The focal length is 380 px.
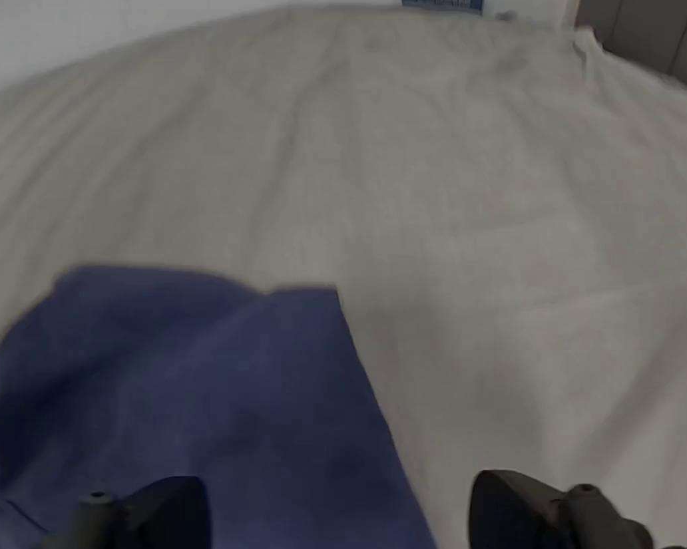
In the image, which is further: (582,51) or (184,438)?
(582,51)

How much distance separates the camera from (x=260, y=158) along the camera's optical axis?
10.47 inches

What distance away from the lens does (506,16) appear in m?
0.64

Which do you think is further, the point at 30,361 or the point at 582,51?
the point at 582,51

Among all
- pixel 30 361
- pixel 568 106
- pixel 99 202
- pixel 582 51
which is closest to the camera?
pixel 30 361

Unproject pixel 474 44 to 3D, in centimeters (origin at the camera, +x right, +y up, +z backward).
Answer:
(17.6, 31.6, -43.9)

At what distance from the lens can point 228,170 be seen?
0.26m

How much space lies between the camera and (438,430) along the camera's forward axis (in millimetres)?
145

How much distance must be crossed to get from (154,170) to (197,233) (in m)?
0.09

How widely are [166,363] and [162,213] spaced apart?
11.1cm

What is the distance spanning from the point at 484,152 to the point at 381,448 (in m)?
0.22

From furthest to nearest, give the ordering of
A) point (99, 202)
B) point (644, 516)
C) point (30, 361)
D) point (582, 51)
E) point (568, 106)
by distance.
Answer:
point (582, 51) → point (568, 106) → point (99, 202) → point (30, 361) → point (644, 516)

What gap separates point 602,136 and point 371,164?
0.750ft

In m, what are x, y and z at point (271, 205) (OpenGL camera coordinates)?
(-0.045, 0.043, -0.232)

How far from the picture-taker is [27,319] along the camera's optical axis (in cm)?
18.3

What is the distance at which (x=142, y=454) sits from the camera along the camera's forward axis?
0.481 feet

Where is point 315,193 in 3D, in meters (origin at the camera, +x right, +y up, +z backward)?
(-0.017, 0.051, -0.237)

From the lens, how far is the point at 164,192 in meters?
0.25

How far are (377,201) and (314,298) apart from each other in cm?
8.7

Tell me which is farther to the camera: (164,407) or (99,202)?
(99,202)

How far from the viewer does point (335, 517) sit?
125 millimetres

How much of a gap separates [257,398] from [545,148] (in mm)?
277

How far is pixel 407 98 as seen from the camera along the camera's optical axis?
320 millimetres
